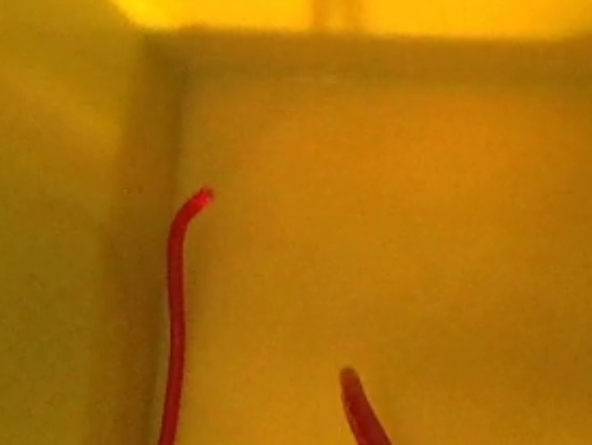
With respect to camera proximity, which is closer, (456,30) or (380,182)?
(456,30)

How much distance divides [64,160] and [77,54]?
0.015 metres

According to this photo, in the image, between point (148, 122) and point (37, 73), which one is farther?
point (148, 122)

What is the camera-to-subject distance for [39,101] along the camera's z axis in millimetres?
115

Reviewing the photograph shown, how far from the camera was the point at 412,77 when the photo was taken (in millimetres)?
152

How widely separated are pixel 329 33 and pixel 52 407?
71 mm

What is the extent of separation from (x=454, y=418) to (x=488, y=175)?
0.044 m

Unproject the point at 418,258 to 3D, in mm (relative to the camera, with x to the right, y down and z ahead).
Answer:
(22, 7, 149)

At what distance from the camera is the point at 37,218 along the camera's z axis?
0.382 ft

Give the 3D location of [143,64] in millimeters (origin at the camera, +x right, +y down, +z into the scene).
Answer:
(-25, -26, 143)

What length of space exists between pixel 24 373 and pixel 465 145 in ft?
0.270

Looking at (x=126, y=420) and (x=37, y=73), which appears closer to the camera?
(x=37, y=73)

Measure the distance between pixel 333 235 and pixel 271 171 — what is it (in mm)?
17

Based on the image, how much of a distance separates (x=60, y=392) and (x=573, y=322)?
84 mm

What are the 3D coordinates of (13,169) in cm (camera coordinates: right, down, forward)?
(-3.5, -0.7, 11.1)

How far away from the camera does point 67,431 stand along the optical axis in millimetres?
125

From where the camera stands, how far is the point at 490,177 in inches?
5.81

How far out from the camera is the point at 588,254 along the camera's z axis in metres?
0.141

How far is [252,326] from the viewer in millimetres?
154

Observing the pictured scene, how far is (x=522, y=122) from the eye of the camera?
0.147 m

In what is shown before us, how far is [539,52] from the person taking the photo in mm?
132
